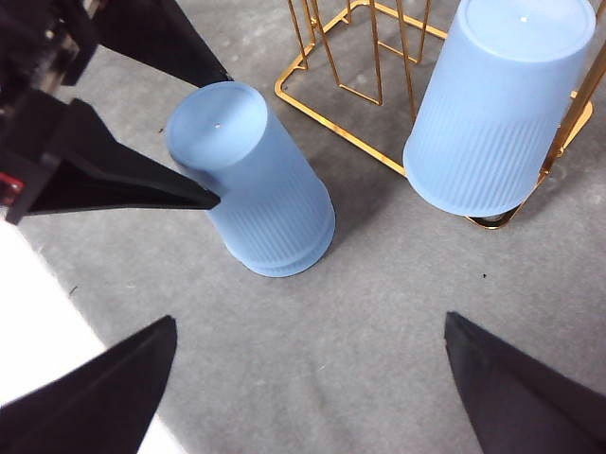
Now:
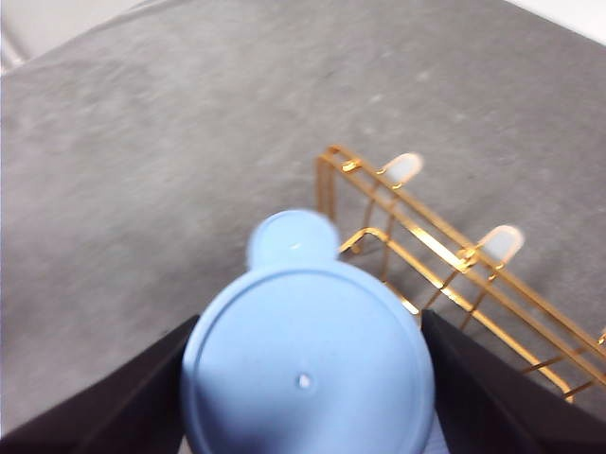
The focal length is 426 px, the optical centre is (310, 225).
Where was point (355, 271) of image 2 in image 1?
moved
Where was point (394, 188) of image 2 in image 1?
out of view
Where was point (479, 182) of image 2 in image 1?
out of view
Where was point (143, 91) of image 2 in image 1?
out of view
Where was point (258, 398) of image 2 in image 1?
out of view
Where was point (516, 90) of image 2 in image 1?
out of view
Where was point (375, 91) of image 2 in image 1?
out of view
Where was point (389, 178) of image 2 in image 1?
out of view
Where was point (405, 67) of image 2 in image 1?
out of view
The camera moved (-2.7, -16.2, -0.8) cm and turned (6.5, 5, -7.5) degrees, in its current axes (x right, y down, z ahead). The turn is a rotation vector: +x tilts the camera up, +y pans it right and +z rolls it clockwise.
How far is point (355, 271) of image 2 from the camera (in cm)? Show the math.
Same point in image 1: it moved, so can't triangulate
Depth by eye ≈ 10.0 cm
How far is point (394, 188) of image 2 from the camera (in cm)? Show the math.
Same point in image 1: out of view, so can't triangulate
Depth by eye ≈ 28.7 cm
